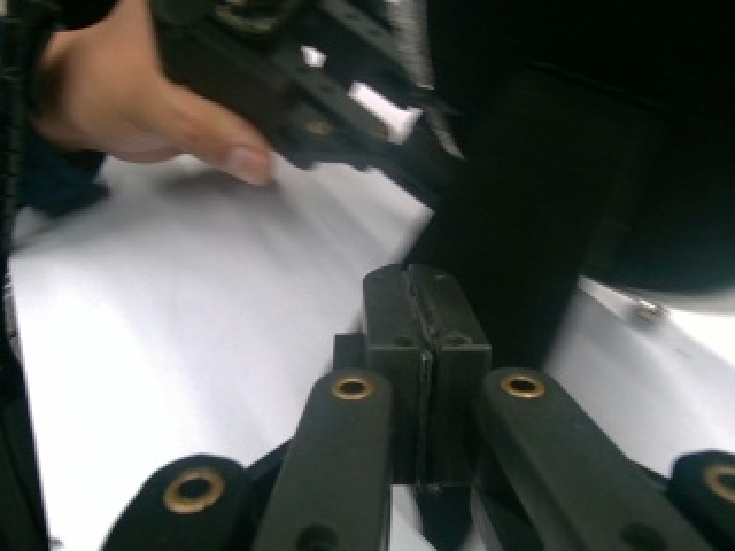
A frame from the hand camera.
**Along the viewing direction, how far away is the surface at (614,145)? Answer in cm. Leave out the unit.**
11.7

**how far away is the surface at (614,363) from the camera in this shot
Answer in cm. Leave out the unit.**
18.6

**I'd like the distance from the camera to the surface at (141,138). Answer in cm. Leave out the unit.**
20.3

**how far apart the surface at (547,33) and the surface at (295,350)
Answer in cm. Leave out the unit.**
13.9

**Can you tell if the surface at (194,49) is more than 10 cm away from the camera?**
Yes.

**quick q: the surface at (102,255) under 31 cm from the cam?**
Yes.

